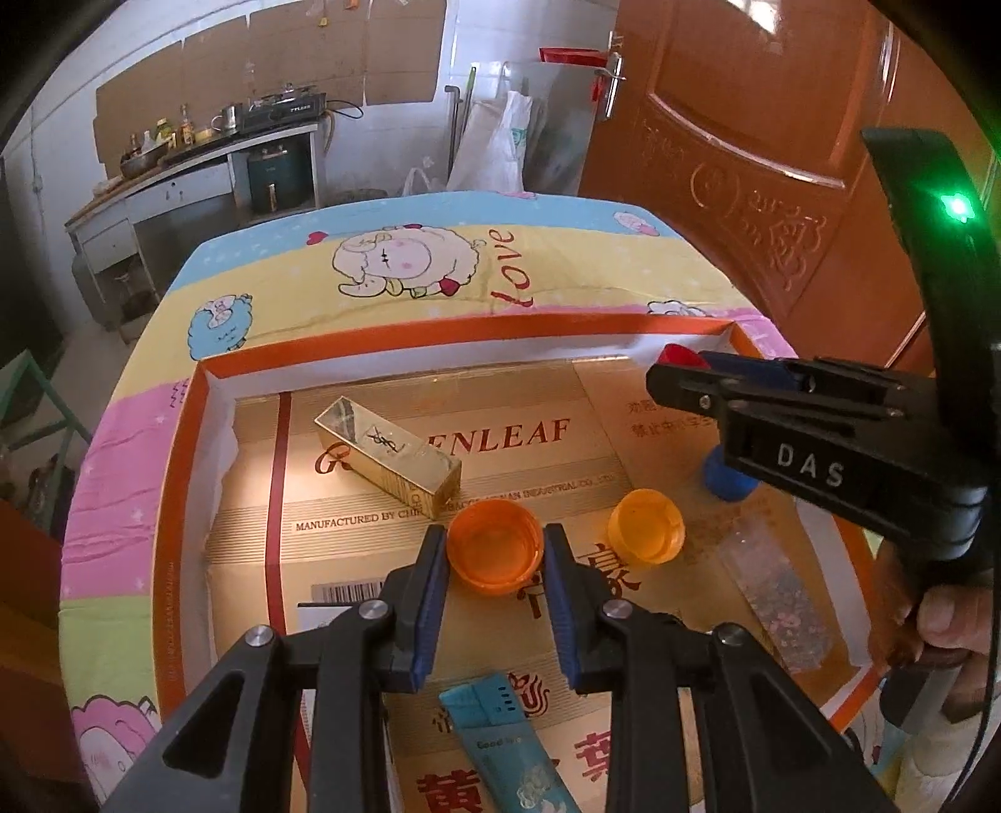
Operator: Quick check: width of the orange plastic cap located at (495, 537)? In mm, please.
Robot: 29 mm
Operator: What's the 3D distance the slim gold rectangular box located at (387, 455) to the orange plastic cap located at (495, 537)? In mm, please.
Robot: 49 mm
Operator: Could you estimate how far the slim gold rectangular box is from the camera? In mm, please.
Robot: 134 mm
